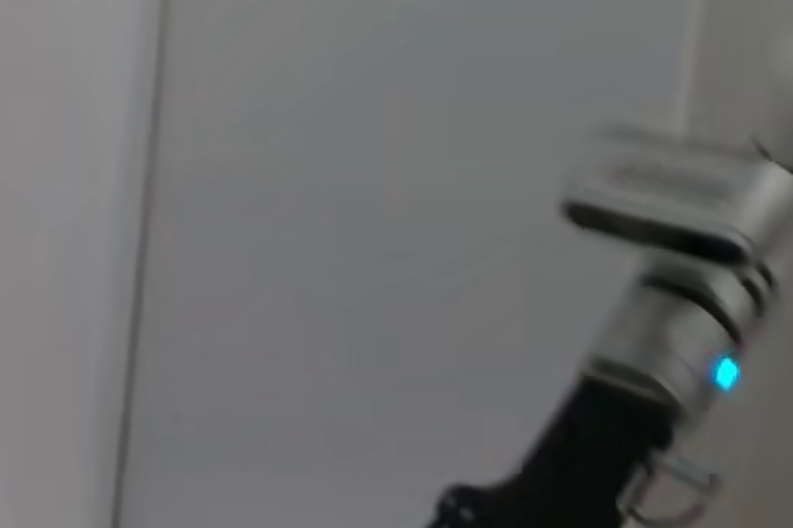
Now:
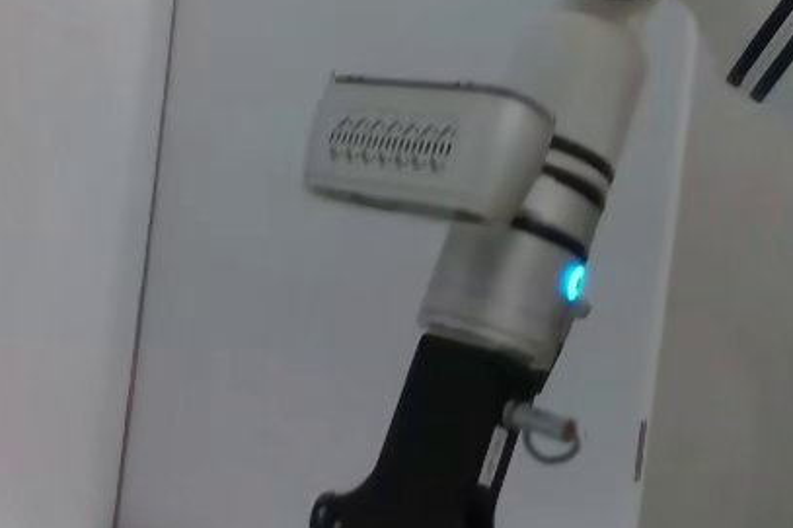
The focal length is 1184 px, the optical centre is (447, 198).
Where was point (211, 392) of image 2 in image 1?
[208, 416]
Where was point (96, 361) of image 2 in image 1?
[92, 391]
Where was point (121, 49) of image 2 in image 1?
[109, 79]
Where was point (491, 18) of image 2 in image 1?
[483, 39]
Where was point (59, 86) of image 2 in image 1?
[46, 126]
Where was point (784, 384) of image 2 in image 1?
[780, 362]
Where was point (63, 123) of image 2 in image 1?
[52, 162]
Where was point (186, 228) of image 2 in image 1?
[179, 253]
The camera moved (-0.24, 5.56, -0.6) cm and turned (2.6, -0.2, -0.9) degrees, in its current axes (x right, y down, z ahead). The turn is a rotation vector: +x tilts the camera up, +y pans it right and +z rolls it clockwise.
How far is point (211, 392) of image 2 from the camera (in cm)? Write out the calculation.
Same point in image 1: (208, 416)
Lens distortion: small
Without the rotation = (208, 416) rotated by (-2.6, 0.2, 0.9) degrees = (206, 468)
Parallax in y = 468 - 392 = 76 px
Pixels from centre = 468 - 198 = 270 px
Depth = (focal length * move down - pixels from centre * move ahead) / parallax = (1184 * 5.56 - 270 * (-0.6)) / 76 = (6583.04 - (-162)) / 76 = 6745.04 / 76 = 88.8 cm
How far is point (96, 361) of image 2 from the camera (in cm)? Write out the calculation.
Same point in image 1: (92, 391)
Lens distortion: small
Without the rotation = (92, 391) rotated by (-2.6, 0.2, 0.9) degrees = (90, 441)
Parallax in y = 441 - 361 = 80 px
Pixels from centre = 441 - 198 = 243 px
Depth = (focal length * move down - pixels from centre * move ahead) / parallax = (1184 * 5.56 - 243 * (-0.6)) / 80 = (6583.04 - (-145.8)) / 80 = 6728.84 / 80 = 84.1 cm
